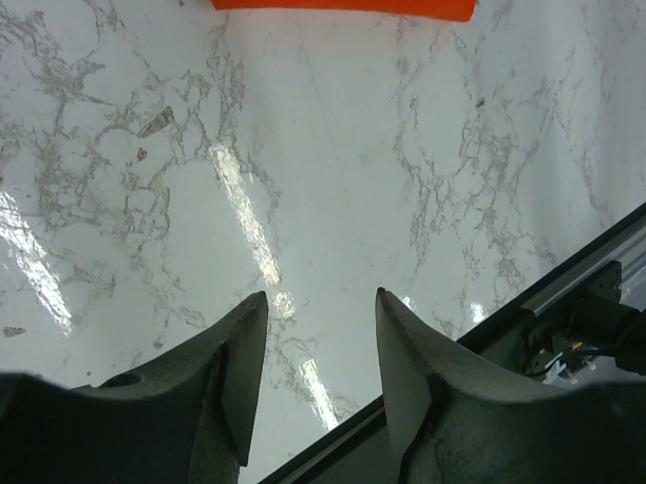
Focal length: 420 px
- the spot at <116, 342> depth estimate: 27 cm
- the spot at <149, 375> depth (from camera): 7 cm
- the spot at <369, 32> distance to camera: 31 cm
